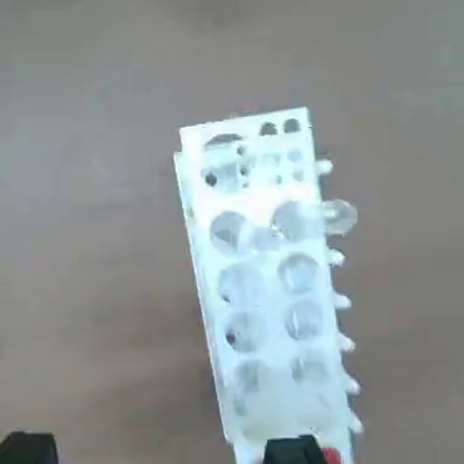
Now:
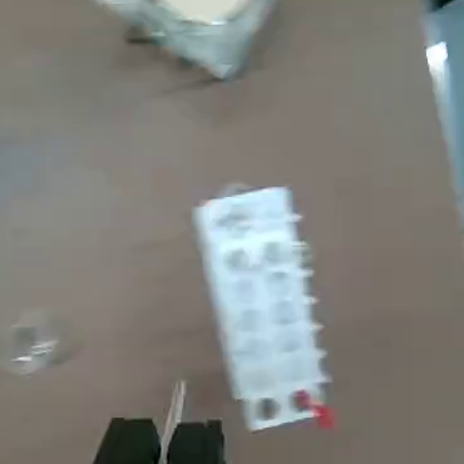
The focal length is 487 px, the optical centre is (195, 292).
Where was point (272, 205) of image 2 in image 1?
[290, 140]
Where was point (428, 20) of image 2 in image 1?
out of view
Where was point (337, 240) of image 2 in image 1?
[381, 213]
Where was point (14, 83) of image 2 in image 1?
out of view
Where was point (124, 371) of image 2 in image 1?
[58, 394]
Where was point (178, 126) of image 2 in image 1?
[150, 27]
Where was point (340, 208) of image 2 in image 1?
[387, 167]
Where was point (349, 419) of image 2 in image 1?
out of view
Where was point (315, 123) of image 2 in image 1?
[357, 35]
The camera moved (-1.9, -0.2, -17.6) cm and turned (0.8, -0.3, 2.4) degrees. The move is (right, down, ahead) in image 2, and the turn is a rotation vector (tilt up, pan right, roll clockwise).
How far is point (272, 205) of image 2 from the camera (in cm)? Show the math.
Match in image 1: (290, 140)
Lens distortion: small
With the camera's turn undone = (290, 140) rotated by (-0.8, 0.3, -2.4) degrees = (286, 143)
Parallax in y = 143 − 205 = -62 px
Pixels from centre = 143 − 292 = -149 px
Depth = (focal length × move down − pixels from centre × move ahead) / parallax = (487 × (-0.2) − (-149) × (-17.6)) / (-62) = (-97.4 − 2622.4) / (-62) = -2719.8 / (-62) = 43.9 cm
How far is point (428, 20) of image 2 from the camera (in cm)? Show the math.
Match in image 1: out of view, so can't triangulate
Estimated depth ≈ 52.0 cm
